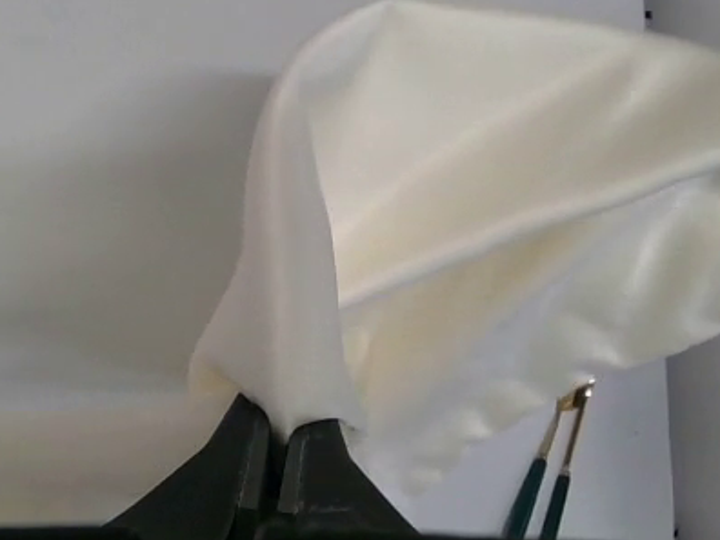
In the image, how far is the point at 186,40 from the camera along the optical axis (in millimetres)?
418

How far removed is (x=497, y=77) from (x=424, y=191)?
56 mm

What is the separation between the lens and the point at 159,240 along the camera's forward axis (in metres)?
0.400

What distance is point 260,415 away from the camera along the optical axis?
0.125 m

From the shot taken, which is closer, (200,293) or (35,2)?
(35,2)

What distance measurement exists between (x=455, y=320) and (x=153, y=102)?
0.732 ft

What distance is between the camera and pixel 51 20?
36.6 cm

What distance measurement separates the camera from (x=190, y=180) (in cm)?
41.5

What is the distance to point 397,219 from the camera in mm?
269

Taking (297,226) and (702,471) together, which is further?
(702,471)

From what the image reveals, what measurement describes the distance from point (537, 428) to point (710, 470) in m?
0.343

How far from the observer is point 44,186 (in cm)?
35.9

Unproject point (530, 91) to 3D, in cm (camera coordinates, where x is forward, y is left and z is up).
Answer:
(29.2, -6.6, 6.9)

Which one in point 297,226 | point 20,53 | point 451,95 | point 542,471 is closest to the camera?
point 297,226

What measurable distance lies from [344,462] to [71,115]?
32.5cm

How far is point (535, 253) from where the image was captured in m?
0.287

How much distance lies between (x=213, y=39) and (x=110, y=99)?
0.080 meters

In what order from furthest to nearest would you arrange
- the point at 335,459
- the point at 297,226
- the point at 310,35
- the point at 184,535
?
the point at 310,35 > the point at 297,226 > the point at 335,459 > the point at 184,535

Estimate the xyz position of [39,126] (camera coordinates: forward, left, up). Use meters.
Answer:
(0.358, 0.163, 0.073)

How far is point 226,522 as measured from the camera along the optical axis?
7.9 centimetres

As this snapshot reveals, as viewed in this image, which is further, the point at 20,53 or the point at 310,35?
the point at 310,35

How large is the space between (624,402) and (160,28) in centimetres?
58.8

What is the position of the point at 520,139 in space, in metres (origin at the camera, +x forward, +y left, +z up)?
(0.286, -0.062, 0.050)
